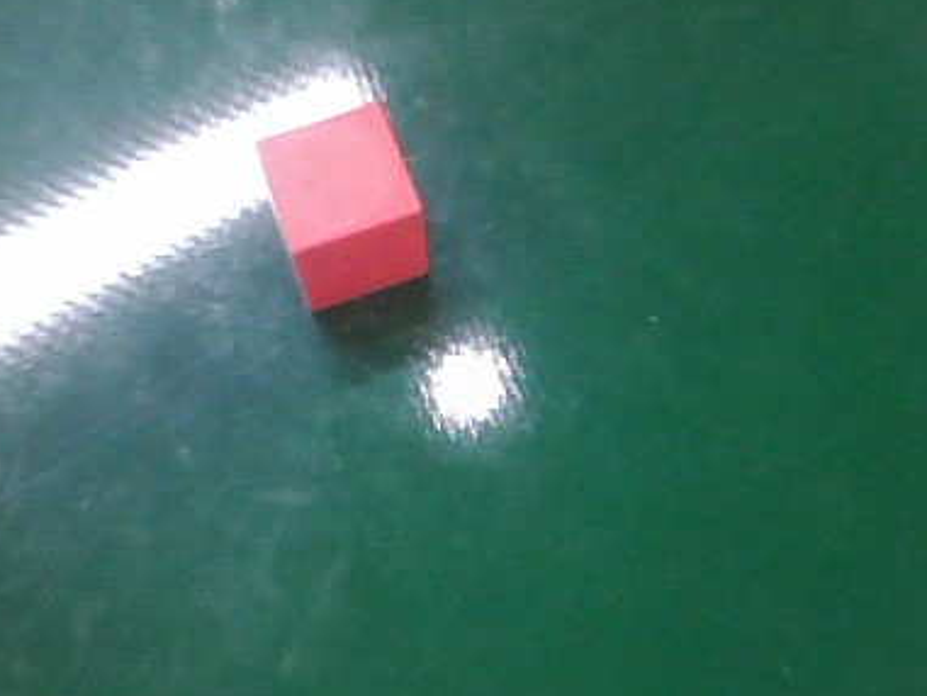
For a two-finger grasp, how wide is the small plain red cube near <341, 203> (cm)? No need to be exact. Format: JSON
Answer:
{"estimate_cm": 3}
